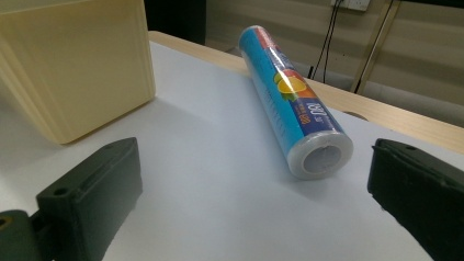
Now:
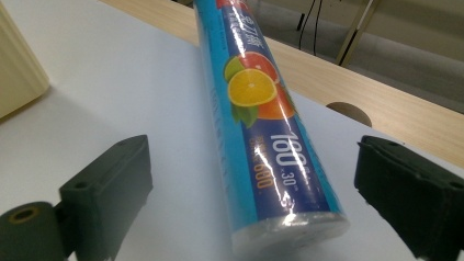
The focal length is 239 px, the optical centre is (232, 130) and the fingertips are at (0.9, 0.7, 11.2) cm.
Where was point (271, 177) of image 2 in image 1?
[309, 119]
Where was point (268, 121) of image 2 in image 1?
[304, 98]
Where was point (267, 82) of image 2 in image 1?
[300, 82]
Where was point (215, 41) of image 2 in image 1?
[264, 65]
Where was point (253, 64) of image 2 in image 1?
[291, 74]
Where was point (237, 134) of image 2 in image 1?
[286, 105]
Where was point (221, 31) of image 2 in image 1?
[267, 60]
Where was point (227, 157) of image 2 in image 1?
[281, 117]
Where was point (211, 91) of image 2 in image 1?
[264, 92]
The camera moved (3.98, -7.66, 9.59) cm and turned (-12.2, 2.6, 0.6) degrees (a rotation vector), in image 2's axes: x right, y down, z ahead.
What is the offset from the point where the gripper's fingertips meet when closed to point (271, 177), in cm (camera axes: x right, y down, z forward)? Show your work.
Same point in image 1: (309, 119)
Lens distortion: small
With the camera's turn undone = (309, 119) rotated by (12.2, -2.6, -0.6) degrees = (299, 66)
Disparity in y = 66 − 177 = -111 px
Pixels from centre = 66 − 130 = -64 px
Depth = (focal length × move down − pixels from centre × move ahead) / disparity = (239 × (-7.66) − (-64) × 9.59) / (-111) = (-1830.74 − (-613.76)) / (-111) = -1216.98 / (-111) = 11.0 cm
Right of the camera = (x − centre x) × depth / focal length = (271 − 232) × 11.0 / 239 = 1.8 cm
Down from the camera = (y − centre y) × depth / focal length = (177 − 130) × 11.0 / 239 = 2.2 cm
Offset = (right, down, depth) − fingertips = (1.8, 2.2, 11.0) − (0.9, 0.7, 11.2) = (0.9, 1.5, -0.2) cm
Would closing now pinch that exact spot? maybe
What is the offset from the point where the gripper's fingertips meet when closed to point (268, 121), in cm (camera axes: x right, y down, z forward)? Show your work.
Same point in image 1: (304, 98)
Lens distortion: small
With the camera's turn undone = (304, 98) rotated by (12.2, -2.6, -0.6) degrees = (295, 44)
Disparity in y = 44 − 121 = -77 px
Pixels from centre = 44 − 130 = -86 px
Depth = (focal length × move down − pixels from centre × move ahead) / disparity = (239 × (-7.66) − (-86) × 9.59) / (-77) = (-1830.74 − (-824.74)) / (-77) = -1006 / (-77) = 13.1 cm
Right of the camera = (x − centre x) × depth / focal length = (268 − 232) × 13.1 / 239 = 2.0 cm
Down from the camera = (y − centre y) × depth / focal length = (121 − 130) × 13.1 / 239 = -0.5 cm
Offset = (right, down, depth) − fingertips = (2.0, -0.5, 13.1) − (0.9, 0.7, 11.2) = (1.1, -1.2, 1.9) cm
Would closing now pinch that exact spot? no
